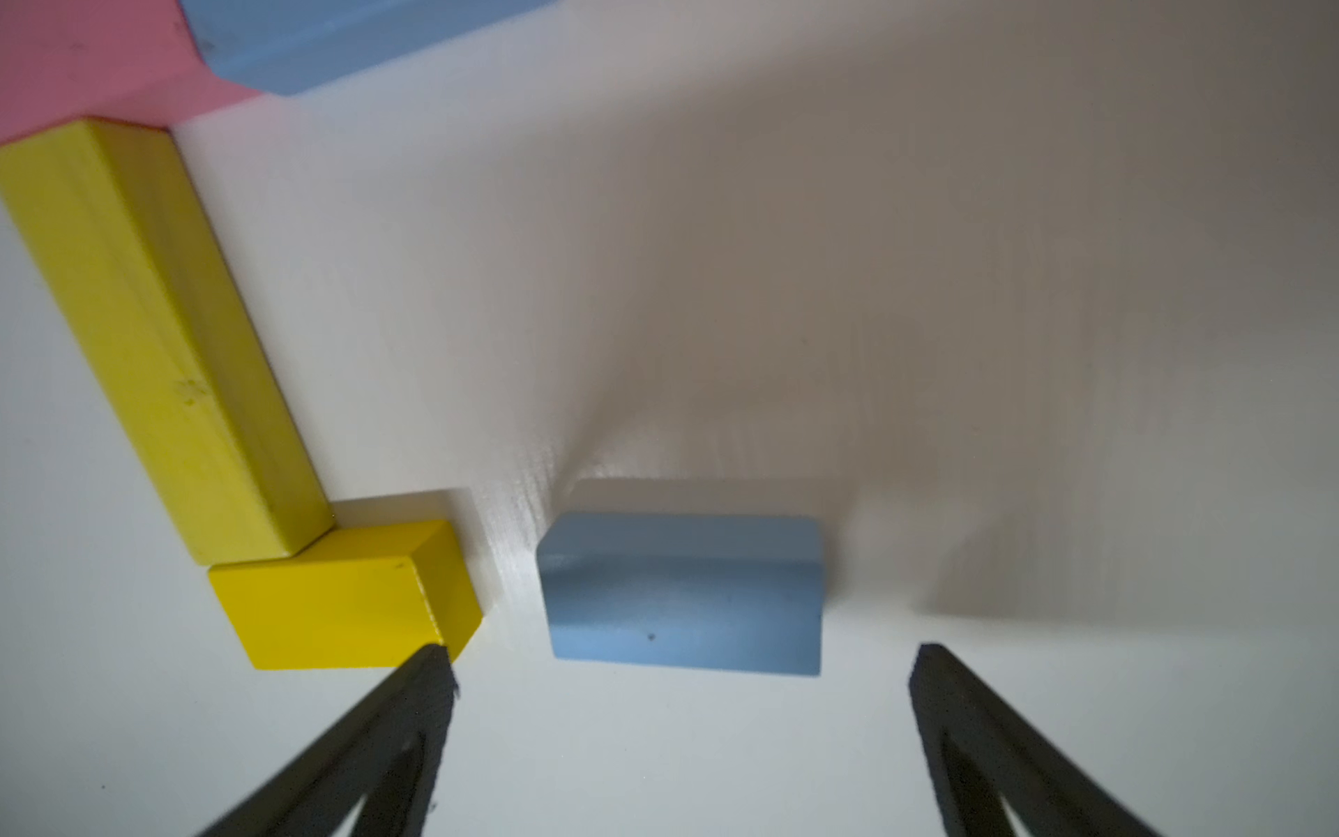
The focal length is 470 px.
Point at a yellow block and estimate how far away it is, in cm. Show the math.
Pixel: (346, 605)
Opposite edges: (225, 609), (472, 588)
Size in pixels = √((472 − 225)² + (609 − 588)²) = 248 px
Physical size ≈ 6.4 cm
Distance from the camera = focal length × physical size / size in pixels = 470 × 6.4 / 248 = 12.1 cm
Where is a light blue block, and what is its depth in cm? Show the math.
Pixel: (699, 591)
Opposite edges: (542, 587), (823, 597)
Size in pixels = √((823 − 542)² + (597 − 587)²) = 281 px
Physical size ≈ 5.8 cm
Distance from the camera = focal length × physical size / size in pixels = 470 × 5.8 / 281 = 9.7 cm
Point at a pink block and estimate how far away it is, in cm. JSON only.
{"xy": [141, 77], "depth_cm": 8.1}
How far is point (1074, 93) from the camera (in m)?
0.08
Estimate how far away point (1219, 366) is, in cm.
8.8
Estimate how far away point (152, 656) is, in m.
0.15
